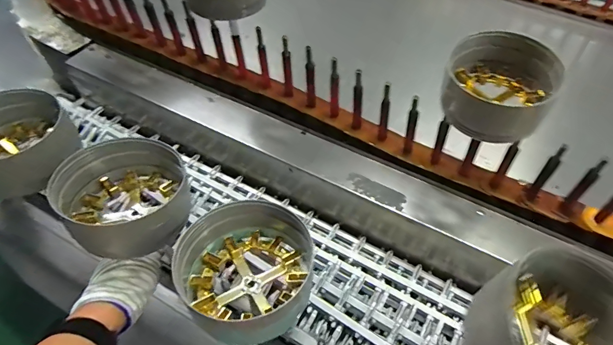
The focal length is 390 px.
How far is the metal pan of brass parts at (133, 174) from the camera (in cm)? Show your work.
Endpoints: (46, 198), (191, 198)
Actual size ≈ 17.5 cm
Size in pixels = 191 - 46 = 145 px
Distance = focal length · actual size / size in pixels = 390 · 17.5 / 145 = 47.1 cm
